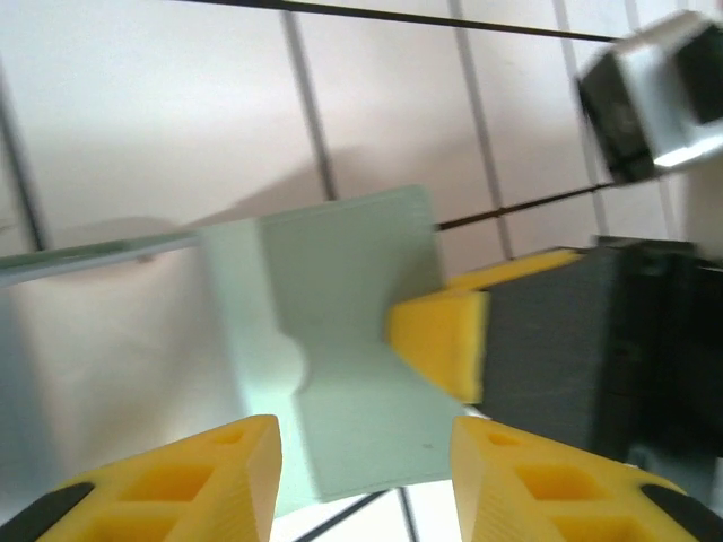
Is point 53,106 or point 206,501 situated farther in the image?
point 53,106

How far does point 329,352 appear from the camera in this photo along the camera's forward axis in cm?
15.6

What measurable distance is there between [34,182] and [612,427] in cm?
17.8

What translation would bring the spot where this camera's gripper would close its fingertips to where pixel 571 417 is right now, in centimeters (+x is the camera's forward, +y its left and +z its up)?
(2.9, -5.7, -0.6)

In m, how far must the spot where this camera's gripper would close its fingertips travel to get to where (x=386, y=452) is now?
0.074

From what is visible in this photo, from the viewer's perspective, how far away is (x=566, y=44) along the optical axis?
0.283 metres

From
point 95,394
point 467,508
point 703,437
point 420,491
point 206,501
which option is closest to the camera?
point 206,501

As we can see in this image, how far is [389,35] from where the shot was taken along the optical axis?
0.202 meters

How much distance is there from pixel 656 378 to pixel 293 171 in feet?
0.449

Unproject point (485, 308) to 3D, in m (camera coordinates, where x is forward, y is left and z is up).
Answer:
(0.123, -0.035, -0.010)

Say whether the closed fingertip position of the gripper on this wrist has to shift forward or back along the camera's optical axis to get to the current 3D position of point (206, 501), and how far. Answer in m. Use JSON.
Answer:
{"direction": "back", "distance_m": 0.033}

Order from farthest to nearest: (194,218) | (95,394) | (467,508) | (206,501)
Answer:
(194,218) > (95,394) > (467,508) > (206,501)

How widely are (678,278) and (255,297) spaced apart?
0.411ft

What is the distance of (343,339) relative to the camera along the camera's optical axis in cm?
15.6

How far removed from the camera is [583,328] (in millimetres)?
119

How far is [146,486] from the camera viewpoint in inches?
2.72

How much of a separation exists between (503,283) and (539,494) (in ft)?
0.198

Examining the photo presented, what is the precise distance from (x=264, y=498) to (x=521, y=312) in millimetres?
80

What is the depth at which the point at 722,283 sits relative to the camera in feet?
0.380

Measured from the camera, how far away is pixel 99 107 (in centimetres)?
13.7

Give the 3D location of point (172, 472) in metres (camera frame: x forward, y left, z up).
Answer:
(0.072, 0.031, -0.032)

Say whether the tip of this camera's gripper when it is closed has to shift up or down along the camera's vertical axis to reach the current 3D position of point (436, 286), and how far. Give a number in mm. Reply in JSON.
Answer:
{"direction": "up", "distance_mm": 30}

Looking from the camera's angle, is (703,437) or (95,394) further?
(95,394)

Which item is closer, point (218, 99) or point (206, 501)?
point (206, 501)

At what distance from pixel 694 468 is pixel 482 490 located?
69 millimetres

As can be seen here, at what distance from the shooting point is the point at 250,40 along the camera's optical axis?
6.51 inches

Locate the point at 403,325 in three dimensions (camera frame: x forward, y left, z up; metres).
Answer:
(0.149, -0.015, -0.017)
